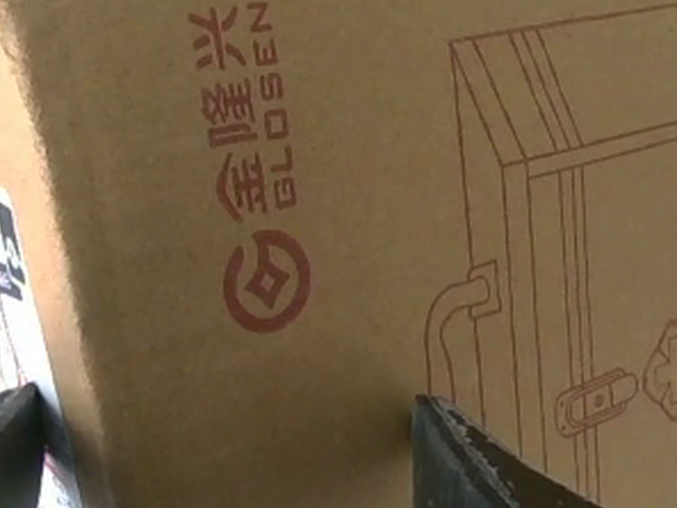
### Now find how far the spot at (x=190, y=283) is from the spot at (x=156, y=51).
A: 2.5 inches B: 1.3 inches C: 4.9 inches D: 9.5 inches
B

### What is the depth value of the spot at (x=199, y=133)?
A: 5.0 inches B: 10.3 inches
A

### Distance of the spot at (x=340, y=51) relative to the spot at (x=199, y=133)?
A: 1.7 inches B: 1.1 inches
B

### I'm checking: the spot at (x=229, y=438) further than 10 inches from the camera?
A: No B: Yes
A

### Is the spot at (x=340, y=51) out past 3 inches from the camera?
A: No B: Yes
B

